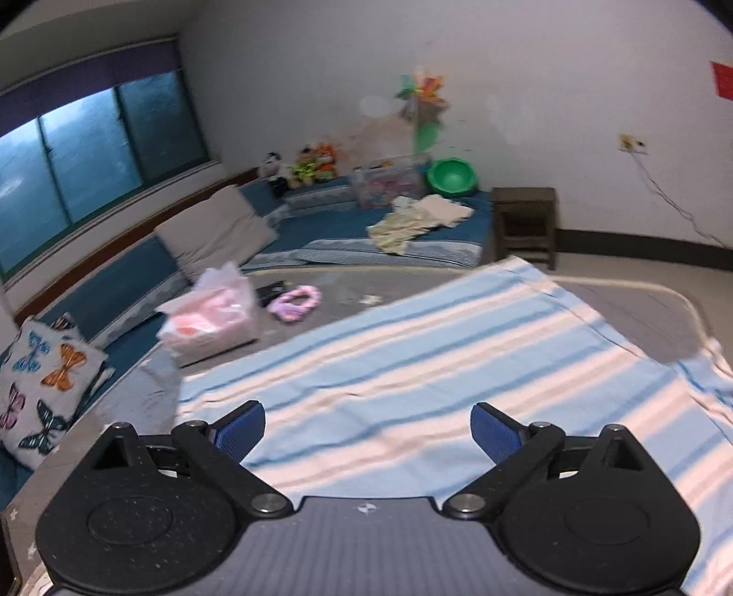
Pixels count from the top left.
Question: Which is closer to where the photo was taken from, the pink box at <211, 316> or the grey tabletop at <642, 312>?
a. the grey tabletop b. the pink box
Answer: a

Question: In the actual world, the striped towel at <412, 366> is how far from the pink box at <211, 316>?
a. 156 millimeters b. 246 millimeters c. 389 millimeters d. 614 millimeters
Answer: b

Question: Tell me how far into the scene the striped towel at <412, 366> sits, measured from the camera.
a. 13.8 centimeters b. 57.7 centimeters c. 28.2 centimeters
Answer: c

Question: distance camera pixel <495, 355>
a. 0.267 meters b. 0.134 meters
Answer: a

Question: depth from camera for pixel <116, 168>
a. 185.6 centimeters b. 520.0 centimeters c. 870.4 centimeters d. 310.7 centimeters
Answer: a

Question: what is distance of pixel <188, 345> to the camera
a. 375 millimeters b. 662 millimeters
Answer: a

